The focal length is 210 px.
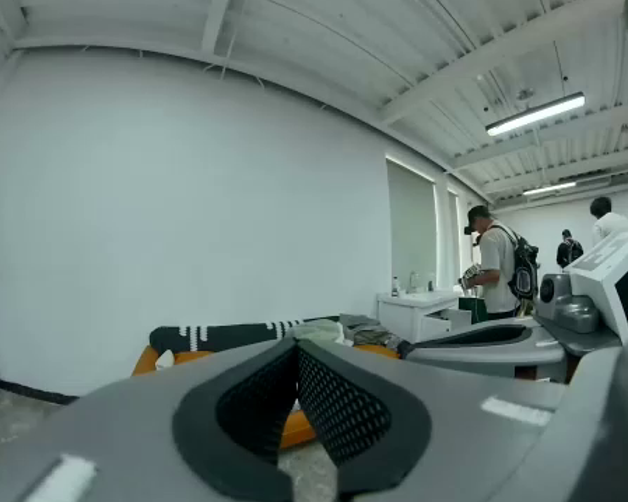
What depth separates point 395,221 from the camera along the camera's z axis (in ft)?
8.387

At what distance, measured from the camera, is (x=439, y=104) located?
1852 mm

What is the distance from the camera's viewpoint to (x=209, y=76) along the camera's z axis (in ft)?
4.122

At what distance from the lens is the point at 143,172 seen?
3.390 ft

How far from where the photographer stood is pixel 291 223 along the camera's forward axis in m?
1.599

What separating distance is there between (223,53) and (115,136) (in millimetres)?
989

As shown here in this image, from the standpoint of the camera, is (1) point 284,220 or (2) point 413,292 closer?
(1) point 284,220

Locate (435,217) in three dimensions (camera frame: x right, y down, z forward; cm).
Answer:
(201.4, -53.6, 323.2)

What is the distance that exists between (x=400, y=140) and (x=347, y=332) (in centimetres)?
231.4

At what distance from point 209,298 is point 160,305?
0.998 feet

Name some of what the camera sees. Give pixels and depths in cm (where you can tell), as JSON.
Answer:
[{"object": "sofa", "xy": [146, 362], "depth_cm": 87.4}, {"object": "backpack", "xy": [525, 270]}, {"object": "black-and-white striped throw", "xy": [227, 336], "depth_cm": 122.2}]

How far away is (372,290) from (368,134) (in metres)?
1.722

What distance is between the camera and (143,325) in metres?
0.998

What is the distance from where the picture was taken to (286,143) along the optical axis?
161.5 centimetres

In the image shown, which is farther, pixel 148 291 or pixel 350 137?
pixel 350 137

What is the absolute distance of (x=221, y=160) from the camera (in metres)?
1.324

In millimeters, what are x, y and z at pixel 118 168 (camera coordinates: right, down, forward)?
(-1204, -503, 941)
